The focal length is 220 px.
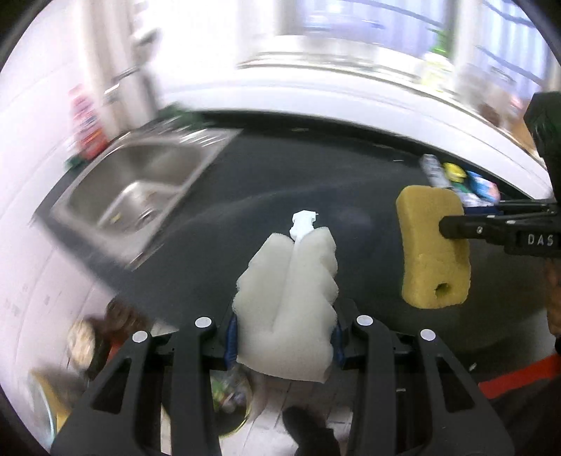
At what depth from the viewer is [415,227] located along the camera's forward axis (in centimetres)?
13.8

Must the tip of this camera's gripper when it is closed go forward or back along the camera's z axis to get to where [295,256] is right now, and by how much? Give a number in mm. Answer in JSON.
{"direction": "back", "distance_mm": 24}

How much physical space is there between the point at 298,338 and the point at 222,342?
2.8 cm

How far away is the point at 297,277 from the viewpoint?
0.312 ft

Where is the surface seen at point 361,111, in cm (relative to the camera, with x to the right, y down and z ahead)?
(19.1, -27.5, 43.2)

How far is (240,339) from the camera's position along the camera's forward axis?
7.6 centimetres

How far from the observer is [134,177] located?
61.3 centimetres

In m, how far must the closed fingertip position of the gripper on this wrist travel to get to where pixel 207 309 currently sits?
0.151

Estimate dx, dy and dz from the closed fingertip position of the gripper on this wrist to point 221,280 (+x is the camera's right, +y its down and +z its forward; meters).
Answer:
(-0.076, 0.033, 0.129)

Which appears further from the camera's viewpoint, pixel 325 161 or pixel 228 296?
pixel 325 161

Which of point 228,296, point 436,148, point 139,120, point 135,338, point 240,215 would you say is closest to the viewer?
point 135,338

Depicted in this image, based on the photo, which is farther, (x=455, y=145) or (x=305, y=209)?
(x=455, y=145)

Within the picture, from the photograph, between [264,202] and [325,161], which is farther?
[325,161]

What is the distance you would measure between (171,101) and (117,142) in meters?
0.244

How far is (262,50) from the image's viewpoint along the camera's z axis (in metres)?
0.432

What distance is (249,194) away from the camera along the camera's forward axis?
0.357 metres

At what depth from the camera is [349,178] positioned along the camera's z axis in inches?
15.16

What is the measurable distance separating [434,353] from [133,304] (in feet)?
1.049

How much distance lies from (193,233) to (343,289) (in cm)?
22.9

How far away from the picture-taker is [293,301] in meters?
0.083

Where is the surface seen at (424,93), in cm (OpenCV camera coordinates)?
(32.2, -30.3, 33.3)

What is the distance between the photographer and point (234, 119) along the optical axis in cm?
52.7

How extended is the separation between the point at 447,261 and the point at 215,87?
612 millimetres

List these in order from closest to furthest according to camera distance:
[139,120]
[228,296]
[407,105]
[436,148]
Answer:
[228,296] < [407,105] < [436,148] < [139,120]

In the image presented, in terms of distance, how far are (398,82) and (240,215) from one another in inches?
17.65

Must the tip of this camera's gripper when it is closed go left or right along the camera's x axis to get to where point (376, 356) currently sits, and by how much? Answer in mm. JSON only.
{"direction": "right", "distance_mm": 31}

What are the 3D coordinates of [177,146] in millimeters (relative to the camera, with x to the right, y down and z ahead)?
(-274, -213, 491)
